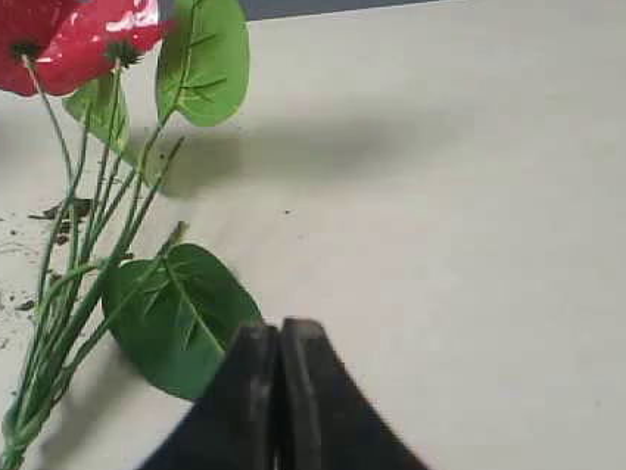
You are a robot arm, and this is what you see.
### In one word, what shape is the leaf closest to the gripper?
Oval

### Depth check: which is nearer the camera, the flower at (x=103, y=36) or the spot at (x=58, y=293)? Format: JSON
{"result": "spot at (x=58, y=293)"}

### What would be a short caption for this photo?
Red flowers on a pale surface

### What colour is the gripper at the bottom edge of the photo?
Black

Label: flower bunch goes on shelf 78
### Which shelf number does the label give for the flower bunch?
The label says the flower bunch goes on shelf 78.

